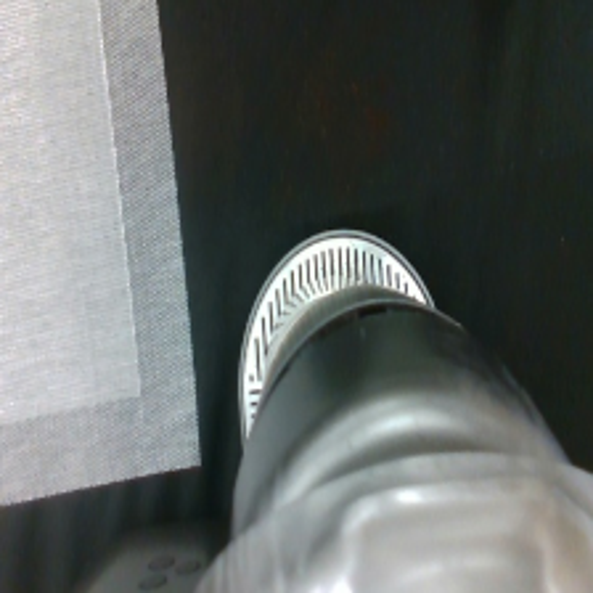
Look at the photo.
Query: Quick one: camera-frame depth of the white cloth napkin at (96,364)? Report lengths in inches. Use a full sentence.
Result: The white cloth napkin at (96,364) is at a depth of 19.2 inches.
